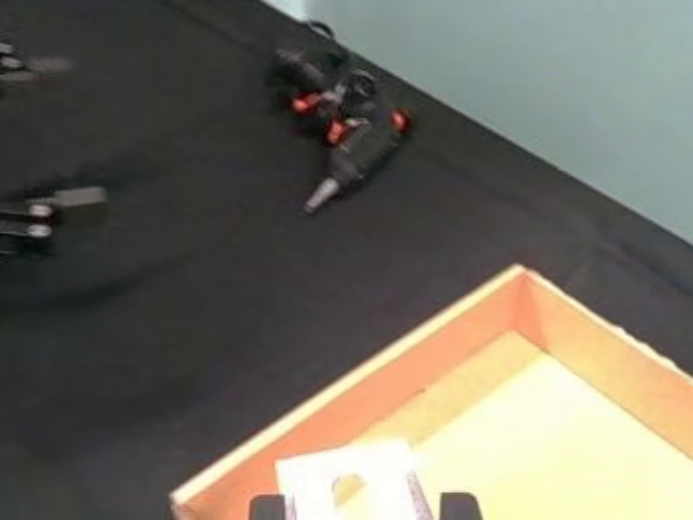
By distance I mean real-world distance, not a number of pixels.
Q1. How far does pixel (487, 101) sit from pixel (273, 244)?
A1. 54.5 cm

Q2. Given pixel (487, 101) and pixel (448, 471), return the one farther from the camera.
A2. Pixel (487, 101)

Q3. So how far away from us is pixel (395, 40) in this picture?
A3. 100.0 cm

